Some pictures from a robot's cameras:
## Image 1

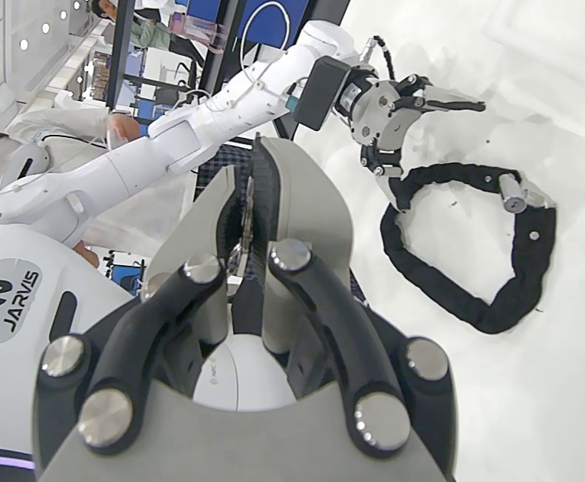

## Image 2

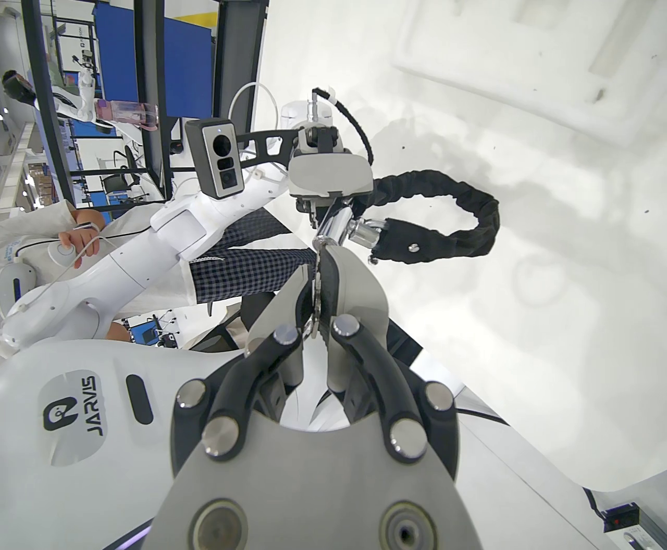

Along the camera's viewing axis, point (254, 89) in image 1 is 480 millimeters out.
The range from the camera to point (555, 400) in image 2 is 323 millimeters.
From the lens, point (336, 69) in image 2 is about 457 millimeters away.
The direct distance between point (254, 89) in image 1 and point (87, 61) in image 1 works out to 5724 millimeters.
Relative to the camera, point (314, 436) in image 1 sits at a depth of 65 millimeters.
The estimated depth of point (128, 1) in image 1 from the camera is 819 millimeters.
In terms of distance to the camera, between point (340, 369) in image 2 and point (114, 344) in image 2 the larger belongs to point (114, 344) in image 2.
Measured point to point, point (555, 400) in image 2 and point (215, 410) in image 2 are 471 millimeters apart.
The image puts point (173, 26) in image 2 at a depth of 1507 millimeters.
